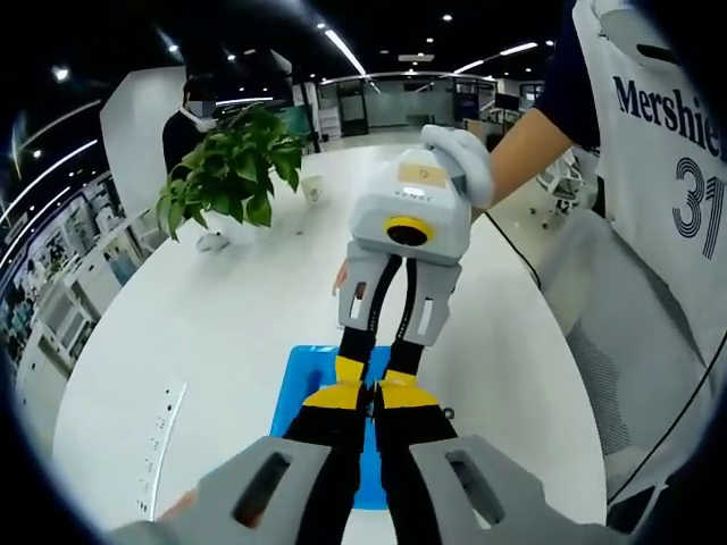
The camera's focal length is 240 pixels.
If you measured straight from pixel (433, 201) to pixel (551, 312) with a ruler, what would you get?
33.1 centimeters
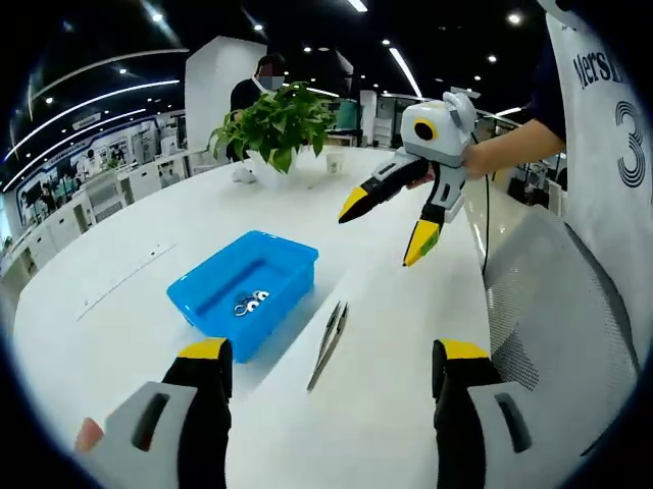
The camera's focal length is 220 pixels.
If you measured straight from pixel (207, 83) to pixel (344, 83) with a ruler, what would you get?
248.7 centimeters
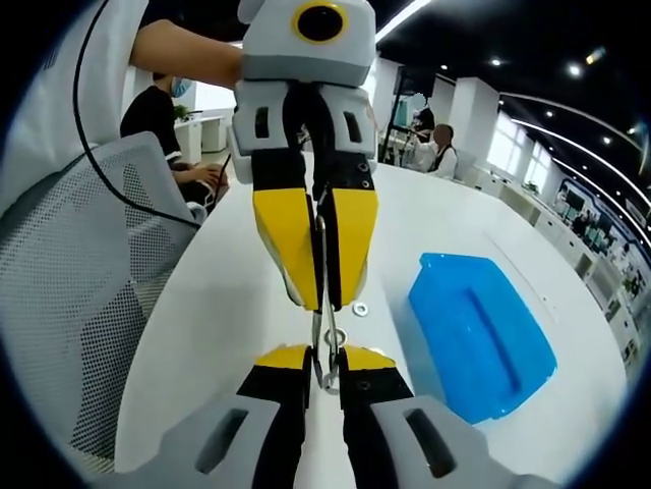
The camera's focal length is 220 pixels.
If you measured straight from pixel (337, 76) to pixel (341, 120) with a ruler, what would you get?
3.5 centimeters
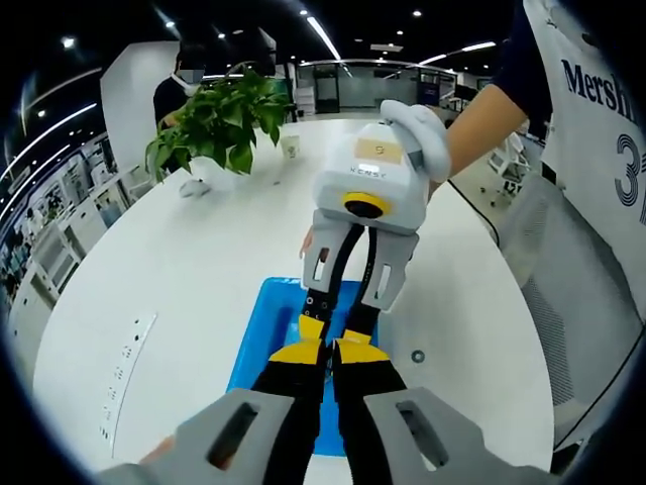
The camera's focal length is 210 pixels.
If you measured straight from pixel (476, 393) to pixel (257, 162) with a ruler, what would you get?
84.8 centimeters
